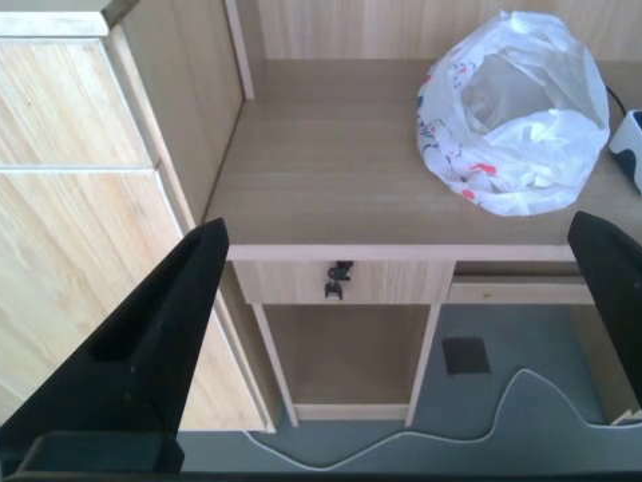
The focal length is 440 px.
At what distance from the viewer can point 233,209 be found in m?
0.576

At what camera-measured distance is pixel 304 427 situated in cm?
106.0

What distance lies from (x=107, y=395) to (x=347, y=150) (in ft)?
1.935

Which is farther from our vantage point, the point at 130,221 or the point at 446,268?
the point at 446,268

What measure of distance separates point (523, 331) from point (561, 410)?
22.1 centimetres

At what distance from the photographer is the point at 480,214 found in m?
0.549

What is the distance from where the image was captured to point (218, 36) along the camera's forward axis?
0.613 metres

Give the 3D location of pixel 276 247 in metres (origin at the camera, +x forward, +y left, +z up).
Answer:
(0.534, 0.051, -0.008)

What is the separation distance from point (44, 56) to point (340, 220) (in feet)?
1.081

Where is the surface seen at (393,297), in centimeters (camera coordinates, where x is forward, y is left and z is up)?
(61.9, -10.6, -8.2)

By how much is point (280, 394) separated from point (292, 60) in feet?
2.337

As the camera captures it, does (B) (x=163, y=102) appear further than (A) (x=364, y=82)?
No

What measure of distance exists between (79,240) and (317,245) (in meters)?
0.281

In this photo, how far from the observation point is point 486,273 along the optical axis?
0.601 m

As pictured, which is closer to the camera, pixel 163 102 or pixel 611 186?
pixel 163 102

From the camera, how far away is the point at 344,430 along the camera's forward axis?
3.454 ft

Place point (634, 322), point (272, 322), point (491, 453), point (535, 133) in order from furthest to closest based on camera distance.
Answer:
point (491, 453)
point (272, 322)
point (535, 133)
point (634, 322)

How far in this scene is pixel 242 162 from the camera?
0.634 meters

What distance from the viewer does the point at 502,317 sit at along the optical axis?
1214 mm

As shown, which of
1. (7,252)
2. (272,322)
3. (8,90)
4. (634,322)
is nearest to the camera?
(634,322)

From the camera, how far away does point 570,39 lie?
61.9cm

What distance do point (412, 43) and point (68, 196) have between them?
0.609 meters

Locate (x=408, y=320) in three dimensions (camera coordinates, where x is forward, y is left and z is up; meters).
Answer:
(0.942, -0.194, -0.174)
